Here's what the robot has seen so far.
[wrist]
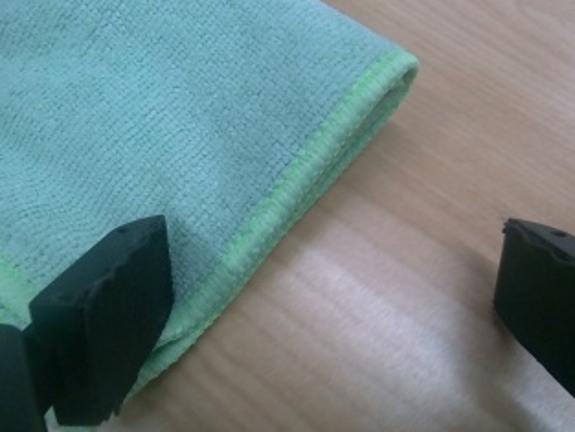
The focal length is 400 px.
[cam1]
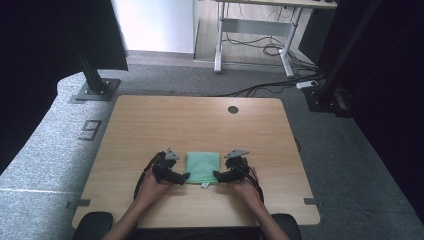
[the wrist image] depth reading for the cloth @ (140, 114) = 97 millimetres
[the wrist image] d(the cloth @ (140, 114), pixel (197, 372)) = 64 millimetres
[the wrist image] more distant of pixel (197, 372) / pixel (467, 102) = pixel (467, 102)
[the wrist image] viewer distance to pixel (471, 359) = 95 millimetres
